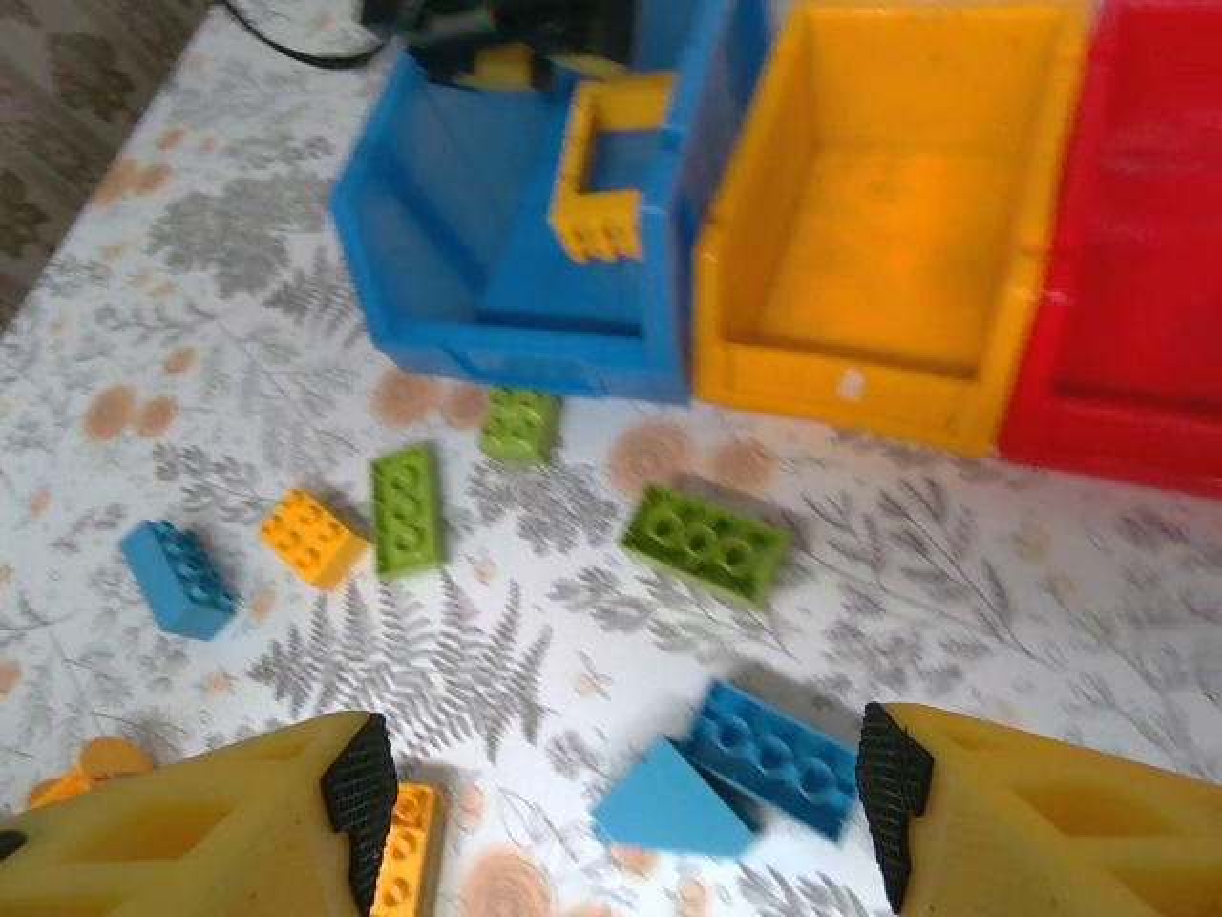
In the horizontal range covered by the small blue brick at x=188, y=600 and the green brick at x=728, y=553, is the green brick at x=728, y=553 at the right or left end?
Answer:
right
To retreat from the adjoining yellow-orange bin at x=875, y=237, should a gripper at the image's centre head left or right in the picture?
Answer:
left
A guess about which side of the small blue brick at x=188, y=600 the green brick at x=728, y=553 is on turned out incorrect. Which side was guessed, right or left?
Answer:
left
